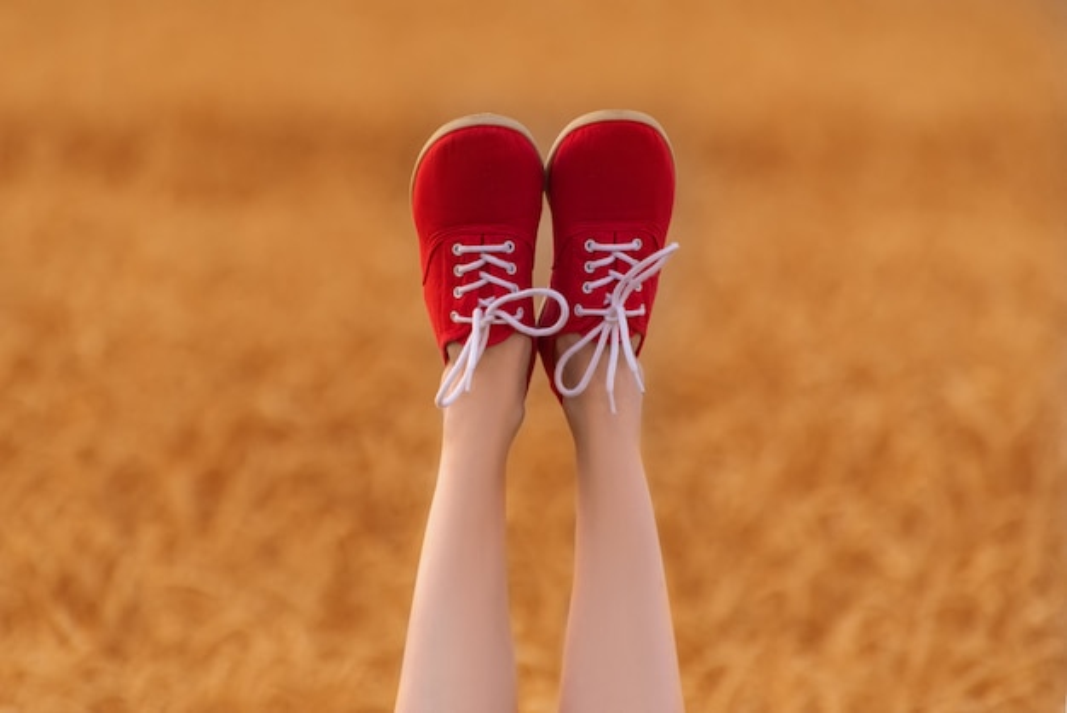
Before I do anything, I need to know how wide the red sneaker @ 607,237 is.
Approximately 0.09 m

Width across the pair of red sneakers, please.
Approximately 0.23 m

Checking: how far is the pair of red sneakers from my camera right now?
Approximately 1.22 m

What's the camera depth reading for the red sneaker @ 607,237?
Approximately 1.22 m

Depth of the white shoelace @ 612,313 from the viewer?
Approximately 1.18 m

